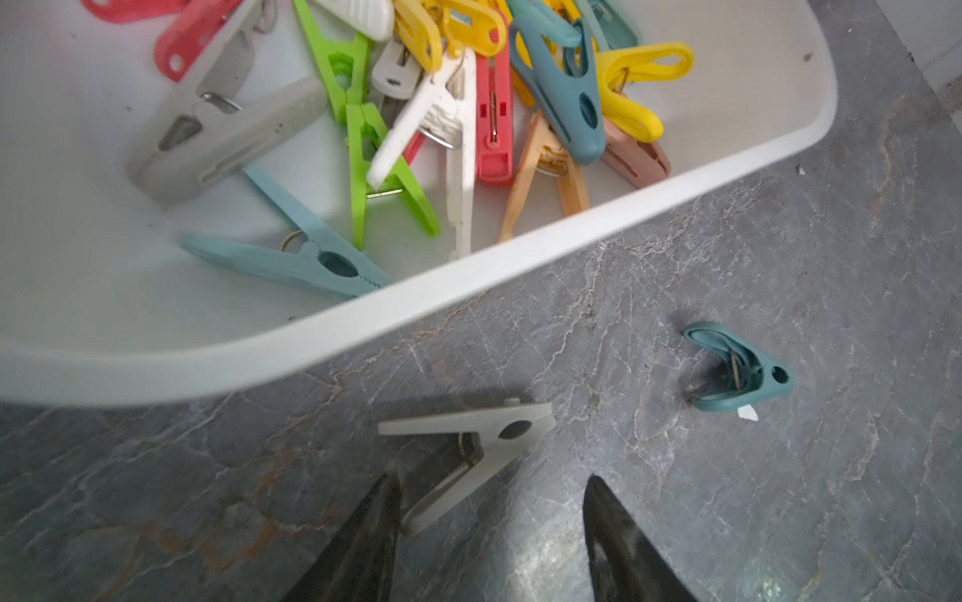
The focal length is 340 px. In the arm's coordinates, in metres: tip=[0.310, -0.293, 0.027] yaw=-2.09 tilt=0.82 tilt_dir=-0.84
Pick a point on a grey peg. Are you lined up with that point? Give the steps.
Grey peg: at (491, 449)
Where the gripper would land if it went straight down: (476, 479)
Gap right in the image ≈ 0.004 m
Gap up in the image ≈ 0.008 m
Image right, in the arm's axes = (cos(yaw), sin(yaw)) = (cos(-2.09), sin(-2.09)) = (-0.496, -0.868)
Image up, in the arm's axes = (-sin(yaw), cos(yaw)) = (0.868, -0.496)
Move = gap right × image right + gap up × image up = 0.004 × (-0.496, -0.868) + 0.008 × (0.868, -0.496) = (0.005, -0.007) m
Goal = tip + move = (0.310, -0.293) + (0.005, -0.007) = (0.315, -0.300) m
Length of the move = √(0.005² + (-0.007)²) = 0.009 m
Lined up (within 0.02 m)? 0.009 < 0.02, so yes
